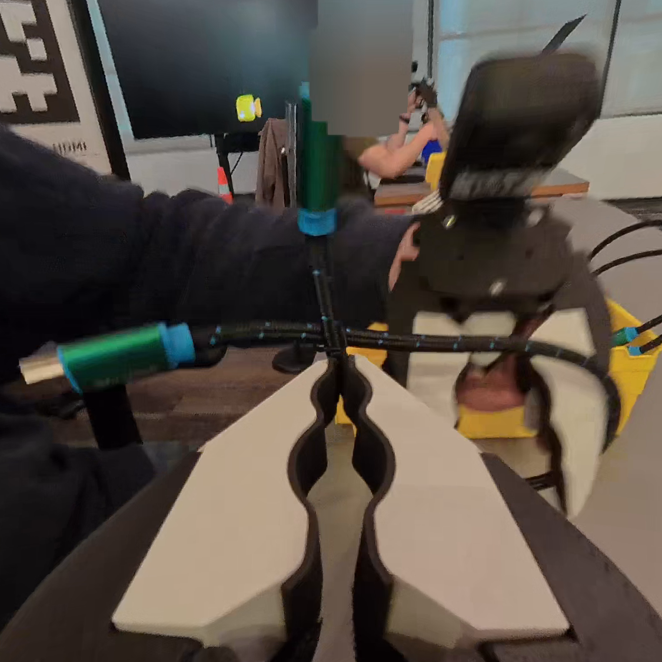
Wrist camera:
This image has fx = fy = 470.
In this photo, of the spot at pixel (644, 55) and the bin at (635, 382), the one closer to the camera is the bin at (635, 382).
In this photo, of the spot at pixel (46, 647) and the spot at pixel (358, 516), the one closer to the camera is the spot at pixel (46, 647).
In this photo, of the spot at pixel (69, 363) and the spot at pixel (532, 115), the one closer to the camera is the spot at pixel (69, 363).
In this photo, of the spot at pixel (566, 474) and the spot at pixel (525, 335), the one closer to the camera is the spot at pixel (566, 474).
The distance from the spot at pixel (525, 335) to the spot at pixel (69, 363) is 7.9 inches.
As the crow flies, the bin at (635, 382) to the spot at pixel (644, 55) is 208.7 inches.
